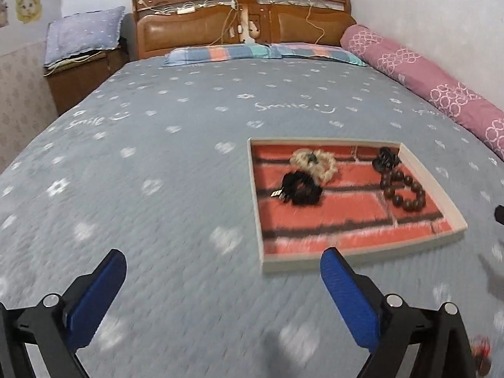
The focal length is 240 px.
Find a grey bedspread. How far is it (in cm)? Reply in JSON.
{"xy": [205, 348], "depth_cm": 18.2}
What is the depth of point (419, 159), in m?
0.391
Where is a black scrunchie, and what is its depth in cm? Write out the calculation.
Pixel: (299, 188)
Edge pixels: (282, 182), (320, 195)
Size in the image = √((320 − 282)² + (195 − 182)²) = 40 px
True size ≈ 5.7 cm
Depth = focal length × true size / size in the image = 240 × 5.7 / 40 = 34.2 cm
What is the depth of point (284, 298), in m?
0.219
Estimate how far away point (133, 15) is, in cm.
143.7
